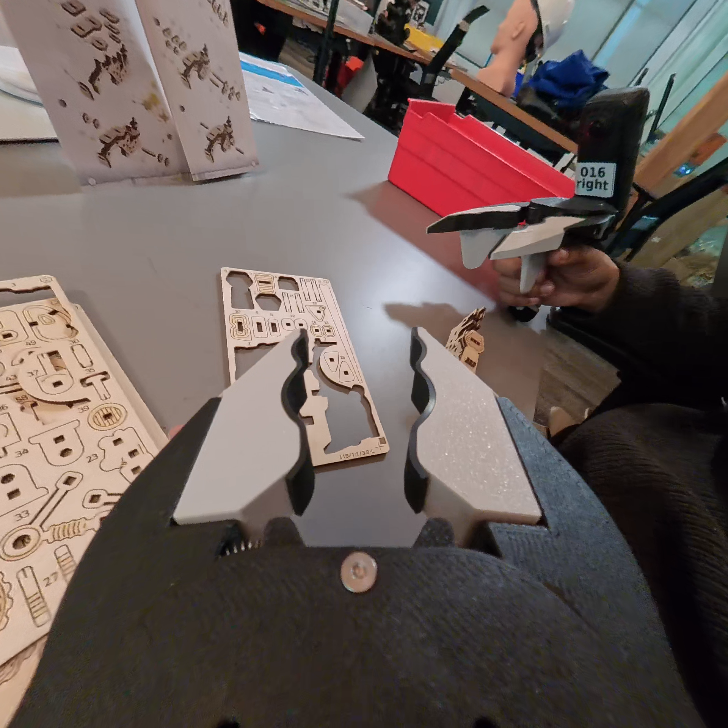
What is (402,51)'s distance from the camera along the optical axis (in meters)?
2.595

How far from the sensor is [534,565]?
0.054 metres

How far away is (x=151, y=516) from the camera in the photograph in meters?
0.062

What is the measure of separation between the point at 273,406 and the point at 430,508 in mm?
51

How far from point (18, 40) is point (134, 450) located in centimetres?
25.7

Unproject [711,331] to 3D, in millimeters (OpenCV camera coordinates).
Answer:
(362, -33, 318)

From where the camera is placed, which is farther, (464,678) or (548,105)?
(548,105)

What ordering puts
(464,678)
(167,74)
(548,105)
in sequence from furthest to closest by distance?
(548,105)
(167,74)
(464,678)

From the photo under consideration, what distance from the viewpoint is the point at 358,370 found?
0.738ft

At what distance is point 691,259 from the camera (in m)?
3.281

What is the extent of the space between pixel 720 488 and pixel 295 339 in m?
0.289

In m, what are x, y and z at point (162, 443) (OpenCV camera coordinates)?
(-0.099, 0.039, 0.150)

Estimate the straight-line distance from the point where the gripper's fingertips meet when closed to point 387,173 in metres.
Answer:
0.478

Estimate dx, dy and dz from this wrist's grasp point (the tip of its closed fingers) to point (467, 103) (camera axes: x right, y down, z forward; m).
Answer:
(0.539, -1.341, 1.435)

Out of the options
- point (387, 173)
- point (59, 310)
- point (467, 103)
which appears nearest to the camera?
point (59, 310)

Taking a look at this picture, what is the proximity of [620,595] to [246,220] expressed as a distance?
1.101 feet

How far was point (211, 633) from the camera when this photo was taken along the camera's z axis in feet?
0.143

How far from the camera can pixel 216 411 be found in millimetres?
88

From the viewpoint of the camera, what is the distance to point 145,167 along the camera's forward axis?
0.262 metres

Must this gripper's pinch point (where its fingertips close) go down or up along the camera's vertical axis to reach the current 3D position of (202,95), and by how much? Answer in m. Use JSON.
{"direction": "up", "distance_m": 0.227}

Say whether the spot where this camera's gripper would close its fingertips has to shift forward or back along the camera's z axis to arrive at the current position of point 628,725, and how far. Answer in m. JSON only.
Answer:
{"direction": "back", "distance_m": 0.116}

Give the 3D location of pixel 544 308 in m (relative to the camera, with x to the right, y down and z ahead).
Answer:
(0.251, -0.077, 0.424)

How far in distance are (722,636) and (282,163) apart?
1.786 ft

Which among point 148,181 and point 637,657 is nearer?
point 637,657

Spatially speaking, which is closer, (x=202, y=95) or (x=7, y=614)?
(x=7, y=614)

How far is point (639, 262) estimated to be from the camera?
338.1 cm
